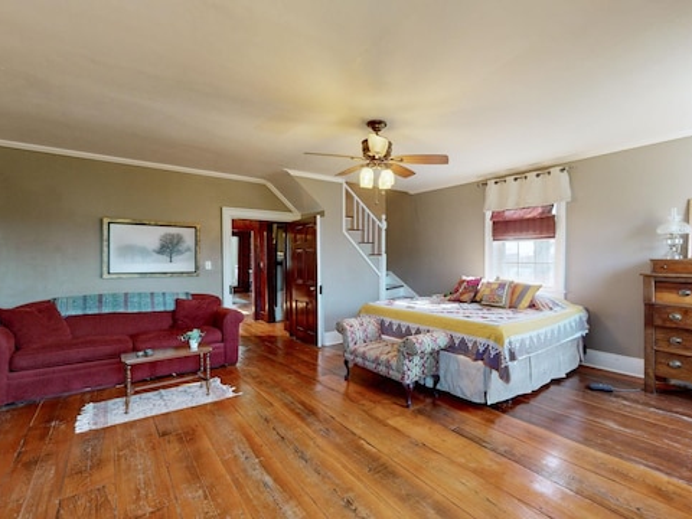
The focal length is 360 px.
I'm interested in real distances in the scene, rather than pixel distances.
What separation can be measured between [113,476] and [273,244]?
5383mm

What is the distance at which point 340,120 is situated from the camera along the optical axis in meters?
3.33

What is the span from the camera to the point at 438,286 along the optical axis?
239 inches

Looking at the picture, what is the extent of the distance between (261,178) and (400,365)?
3934mm

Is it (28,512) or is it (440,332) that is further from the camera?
(440,332)

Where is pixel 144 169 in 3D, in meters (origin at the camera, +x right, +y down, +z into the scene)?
(-2.64, -1.21, 5.27)

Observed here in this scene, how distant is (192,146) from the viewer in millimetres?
4382

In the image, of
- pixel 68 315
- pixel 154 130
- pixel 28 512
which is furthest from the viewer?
pixel 68 315

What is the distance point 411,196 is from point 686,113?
4.22 m

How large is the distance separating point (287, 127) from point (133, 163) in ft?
8.96

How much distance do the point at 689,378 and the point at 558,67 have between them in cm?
300

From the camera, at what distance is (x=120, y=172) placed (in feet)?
16.8

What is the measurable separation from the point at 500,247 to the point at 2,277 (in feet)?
20.0

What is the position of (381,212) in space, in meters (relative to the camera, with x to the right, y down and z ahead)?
(0.70, -0.86, 6.63)

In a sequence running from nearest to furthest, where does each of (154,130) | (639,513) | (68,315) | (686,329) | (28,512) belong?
(639,513) → (28,512) → (686,329) → (154,130) → (68,315)

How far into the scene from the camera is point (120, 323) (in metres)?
4.77

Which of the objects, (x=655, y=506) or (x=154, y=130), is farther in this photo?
(x=154, y=130)

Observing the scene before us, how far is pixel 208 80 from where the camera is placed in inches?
107

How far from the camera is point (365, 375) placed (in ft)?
13.7

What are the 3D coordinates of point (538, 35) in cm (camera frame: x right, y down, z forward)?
(110, -127, 193)

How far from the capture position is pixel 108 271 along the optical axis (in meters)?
5.04

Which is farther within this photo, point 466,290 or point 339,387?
point 466,290

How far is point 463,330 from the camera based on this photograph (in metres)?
3.35
